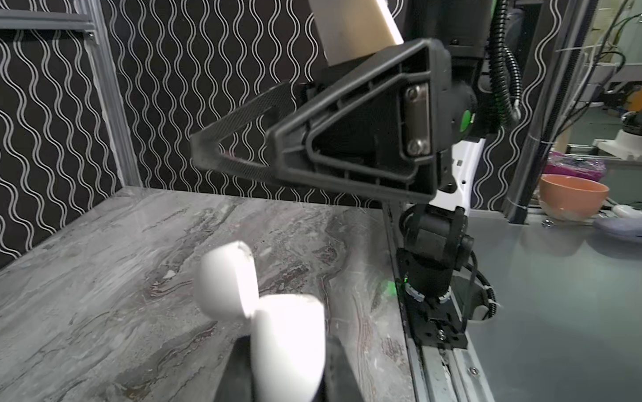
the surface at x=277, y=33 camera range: 25.0 in
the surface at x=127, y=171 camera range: 32.5 in
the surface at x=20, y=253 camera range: 22.1 in
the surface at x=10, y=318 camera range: 16.3 in
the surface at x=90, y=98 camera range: 27.5 in
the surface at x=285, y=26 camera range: 24.7 in
